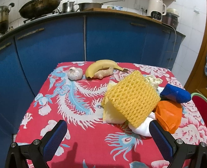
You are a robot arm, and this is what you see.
Can you tell how far pixel x=177, y=64 is from the camera?
A: 71.8 centimeters B: 107.6 centimeters
B
the depth at the white wad at x=140, y=127?
A: 29.3 centimeters B: 15.6 centimeters C: 8.3 centimeters D: 4.4 centimeters
B
What depth would a depth sensor at the camera report for the bench at x=79, y=150?
A: 15.0 centimeters B: 22.4 centimeters
A
How far is the yellow banana at x=101, y=65 from where the picture was taken?
A: 19.3 centimeters B: 135.1 centimeters C: 70.6 centimeters D: 36.9 centimeters
D
How far apart are the yellow banana at x=101, y=65 and the white wad at x=140, y=127 in real space, point to point?
A: 27.0 centimeters B: 41.8 centimeters C: 17.4 centimeters
A
Find the distance between pixel x=131, y=53 and the camera.
A: 68.5 centimeters B: 36.1 centimeters
A
